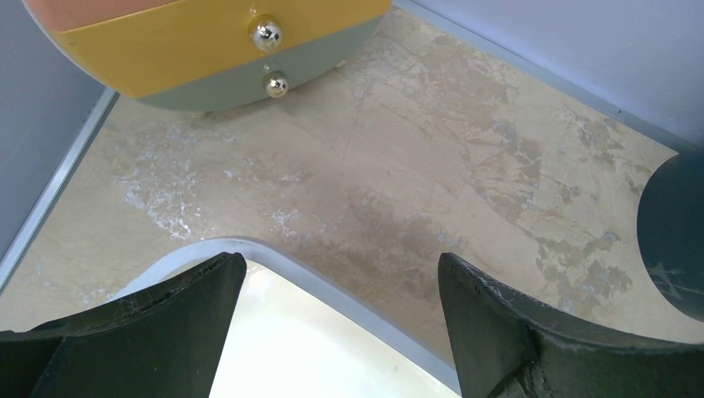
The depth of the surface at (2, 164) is 32.4cm.
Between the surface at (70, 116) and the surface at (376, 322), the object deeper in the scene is the surface at (70, 116).
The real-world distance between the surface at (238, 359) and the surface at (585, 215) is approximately 41.6cm.
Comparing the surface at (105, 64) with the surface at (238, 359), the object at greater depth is the surface at (238, 359).
